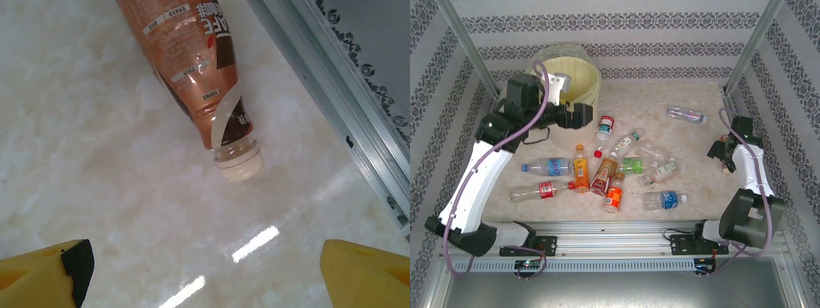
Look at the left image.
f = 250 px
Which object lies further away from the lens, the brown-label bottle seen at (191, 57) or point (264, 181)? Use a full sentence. Comparing how far the brown-label bottle seen at (191, 57) and point (264, 181) are from the camera, the farther is point (264, 181).
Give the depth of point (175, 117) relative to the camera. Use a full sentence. Point (175, 117) sits 199 mm from the camera.
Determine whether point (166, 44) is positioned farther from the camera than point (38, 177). No.
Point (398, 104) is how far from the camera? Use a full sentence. From where the picture was taken, point (398, 104) is about 232 mm away.
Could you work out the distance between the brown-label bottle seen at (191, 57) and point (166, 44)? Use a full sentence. The real-world distance between the brown-label bottle seen at (191, 57) and point (166, 44) is approximately 17 mm.
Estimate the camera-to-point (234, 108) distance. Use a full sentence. Looking through the camera, point (234, 108) is about 165 mm away.
